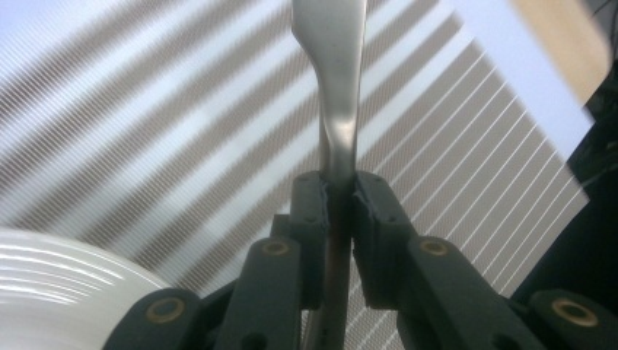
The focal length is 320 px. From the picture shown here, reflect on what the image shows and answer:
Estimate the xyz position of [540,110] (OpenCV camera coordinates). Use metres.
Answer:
(0.167, -0.047, 0.227)

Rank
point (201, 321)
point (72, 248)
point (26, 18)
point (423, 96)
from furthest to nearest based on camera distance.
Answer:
1. point (423, 96)
2. point (26, 18)
3. point (72, 248)
4. point (201, 321)

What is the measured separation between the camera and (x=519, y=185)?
0.723 feet

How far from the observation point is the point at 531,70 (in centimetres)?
22.4

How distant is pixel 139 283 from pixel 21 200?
7.0 centimetres

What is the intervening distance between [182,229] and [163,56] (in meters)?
0.086

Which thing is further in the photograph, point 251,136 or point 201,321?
point 251,136

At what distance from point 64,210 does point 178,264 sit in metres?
0.055

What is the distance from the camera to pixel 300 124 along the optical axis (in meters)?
0.174

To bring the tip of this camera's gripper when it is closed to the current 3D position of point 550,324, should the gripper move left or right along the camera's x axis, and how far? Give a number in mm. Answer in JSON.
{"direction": "right", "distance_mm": 30}

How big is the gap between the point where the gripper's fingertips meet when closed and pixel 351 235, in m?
0.023

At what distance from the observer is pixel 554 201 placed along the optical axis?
0.230 metres

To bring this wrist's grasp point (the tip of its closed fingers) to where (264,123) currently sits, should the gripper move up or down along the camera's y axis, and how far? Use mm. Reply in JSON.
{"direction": "up", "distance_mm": 34}

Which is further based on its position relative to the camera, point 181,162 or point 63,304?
point 181,162

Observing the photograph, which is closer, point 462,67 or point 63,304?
point 63,304

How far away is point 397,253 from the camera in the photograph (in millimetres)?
72

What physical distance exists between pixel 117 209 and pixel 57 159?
0.033 metres

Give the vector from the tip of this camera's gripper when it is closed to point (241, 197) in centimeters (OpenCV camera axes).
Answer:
(-4.4, 0.5, 5.2)

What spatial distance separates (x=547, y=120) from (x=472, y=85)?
0.231 ft

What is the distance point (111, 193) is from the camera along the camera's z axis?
0.147 metres

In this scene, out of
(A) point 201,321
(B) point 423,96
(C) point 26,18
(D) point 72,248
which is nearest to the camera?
(A) point 201,321

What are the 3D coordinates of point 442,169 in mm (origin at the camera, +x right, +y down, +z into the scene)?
(85, -3, 201)

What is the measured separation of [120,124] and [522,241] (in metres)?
0.259

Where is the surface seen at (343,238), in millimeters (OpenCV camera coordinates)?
(10, 19, 93)

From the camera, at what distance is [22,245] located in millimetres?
110

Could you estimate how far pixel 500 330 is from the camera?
1.81 inches

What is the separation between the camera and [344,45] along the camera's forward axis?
0.262 ft
